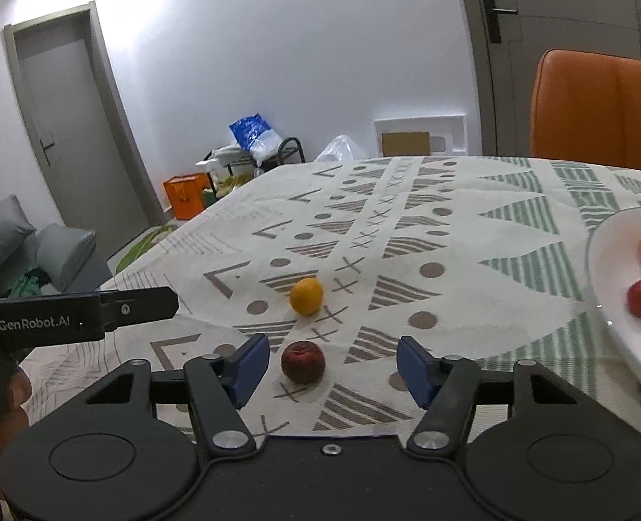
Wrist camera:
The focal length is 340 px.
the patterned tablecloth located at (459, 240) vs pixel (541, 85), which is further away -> pixel (541, 85)
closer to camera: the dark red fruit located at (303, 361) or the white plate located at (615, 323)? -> white plate
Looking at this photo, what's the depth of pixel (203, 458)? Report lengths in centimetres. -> 5.2
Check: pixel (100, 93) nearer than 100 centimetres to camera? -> No.
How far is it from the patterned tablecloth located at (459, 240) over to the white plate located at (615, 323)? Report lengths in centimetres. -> 15.3
